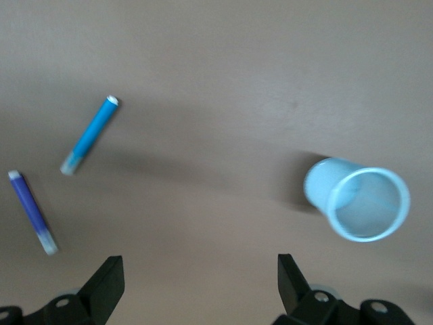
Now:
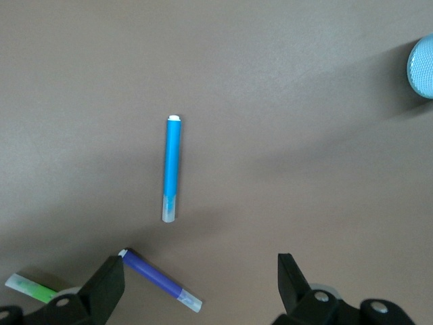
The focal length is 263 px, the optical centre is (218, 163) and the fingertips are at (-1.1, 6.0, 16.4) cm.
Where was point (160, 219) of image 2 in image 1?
[58, 166]
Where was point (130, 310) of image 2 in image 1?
out of view
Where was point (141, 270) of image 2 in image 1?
[19, 194]
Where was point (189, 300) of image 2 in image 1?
[46, 241]
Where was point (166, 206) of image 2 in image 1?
[69, 160]
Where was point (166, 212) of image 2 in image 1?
[66, 164]
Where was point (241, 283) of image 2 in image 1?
[96, 253]
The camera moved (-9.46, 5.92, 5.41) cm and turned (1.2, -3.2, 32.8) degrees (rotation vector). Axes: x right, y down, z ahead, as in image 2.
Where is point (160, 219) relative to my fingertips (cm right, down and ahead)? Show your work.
In image 1: (58, 166)
Lens distortion: small
Without the rotation = (58, 166) rotated by (-1.2, 3.2, -32.8) degrees = (104, 251)
Parallax in x = 104 - 160 = -56 px
Pixels from centre = 104 - 218 = -114 px
Depth = (focal length * move right - pixels from centre * move ahead) / parallax = (263 * (-9.46) - (-114) * 5.41) / (-56) = (-2487.98 - (-616.74)) / (-56) = -1871.24 / (-56) = 33.4 cm
Right of the camera = (x - centre x) * depth / focal length = (160 - 218) * 33.4 / 263 = -7.4 cm
Down from the camera = (y - centre y) * depth / focal length = (219 - 163) * 33.4 / 263 = 7.1 cm
From the fingertips = (right, down, depth) - fingertips = (-7.4, 7.1, 33.4) - (-1.1, 6.0, 16.4) = (-6.3, 1.1, 17.0) cm
If I closed now, would that point be between the fingertips? no
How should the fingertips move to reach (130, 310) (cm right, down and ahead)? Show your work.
In image 1: out of view, so can't triangulate
Depth ≈ 35.8 cm
Right of the camera ≈ -12.1 cm
Down from the camera ≈ 20.3 cm
From the fingertips = (right, down, depth) - fingertips = (-12.1, 20.3, 35.8) - (-1.1, 6.0, 16.4) = (-11.0, 14.3, 19.4) cm
If I closed now, would that point be between the fingertips? no
